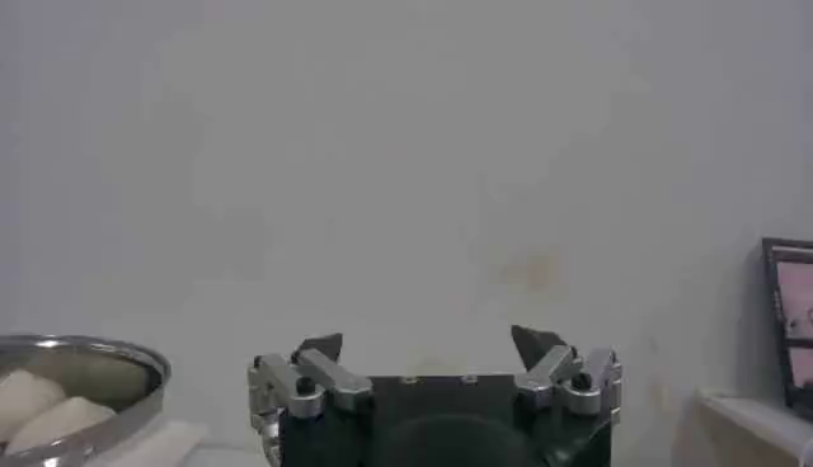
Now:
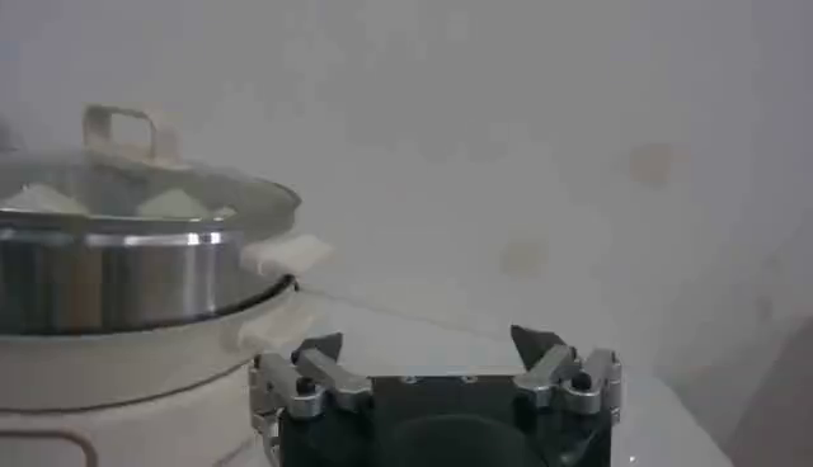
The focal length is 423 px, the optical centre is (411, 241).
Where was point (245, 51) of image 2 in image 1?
[122, 190]
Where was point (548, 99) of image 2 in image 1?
[433, 220]
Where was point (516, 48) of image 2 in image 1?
[397, 177]
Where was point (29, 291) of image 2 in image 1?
out of view
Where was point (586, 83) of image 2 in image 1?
[465, 204]
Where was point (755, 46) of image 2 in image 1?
[597, 166]
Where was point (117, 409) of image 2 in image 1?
out of view
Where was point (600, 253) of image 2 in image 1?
[503, 361]
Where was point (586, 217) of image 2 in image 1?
[484, 328]
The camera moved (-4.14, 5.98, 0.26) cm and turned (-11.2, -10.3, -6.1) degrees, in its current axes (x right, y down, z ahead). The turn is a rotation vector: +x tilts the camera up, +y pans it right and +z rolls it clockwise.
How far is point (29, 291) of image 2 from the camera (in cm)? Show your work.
In image 1: out of view, so can't triangulate
Depth ~ 23.9 cm
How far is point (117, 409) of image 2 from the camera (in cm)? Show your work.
In image 1: out of view, so can't triangulate
Depth ~ 28.2 cm
